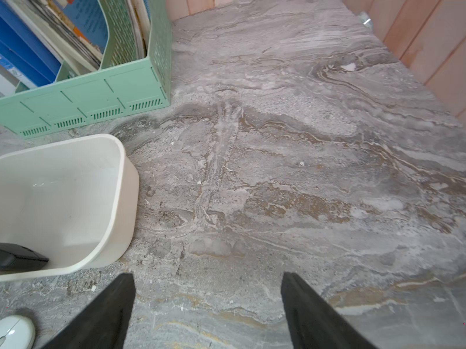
Would the small white mouse remain out ahead of the end effector after it moves 4 centimetres forward?
A) Yes
B) No
A
Give the lateral move that would center the gripper on the small white mouse.
A) left by 23.0 centimetres
B) right by 23.0 centimetres
A
Check the wrist cam and decide if the hand goes up or down to aim at the small white mouse.
A) down
B) up
A
